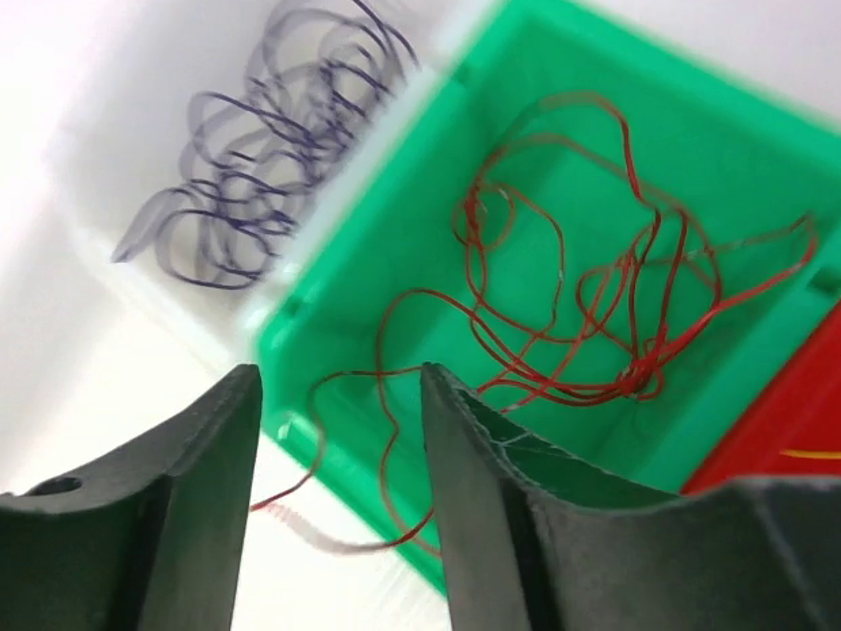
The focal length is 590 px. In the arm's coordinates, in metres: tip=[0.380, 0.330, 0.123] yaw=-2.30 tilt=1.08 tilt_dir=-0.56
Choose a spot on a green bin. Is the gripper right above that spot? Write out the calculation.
Green bin: at (761, 144)
Where the gripper would land: (414, 385)
Gap right in the image: about 0.109 m
Gap up in the image: about 0.061 m
Image right, in the arm's axes = (cos(yaw), sin(yaw)) = (cos(-2.30), sin(-2.30)) = (-0.666, -0.746)
Image up, in the arm's axes = (-sin(yaw), cos(yaw)) = (0.746, -0.666)
Move = gap right * image right + gap up * image up = 0.109 * (-0.666, -0.746) + 0.061 * (0.746, -0.666) = (-0.027, -0.122) m
New position = tip + move = (0.380, 0.330) + (-0.027, -0.122) = (0.353, 0.208) m
Length of the move = sqrt((-0.027)^2 + (-0.122)^2) = 0.125 m
Lined up (within 0.02 m)? 0.125 >= 0.02, so no
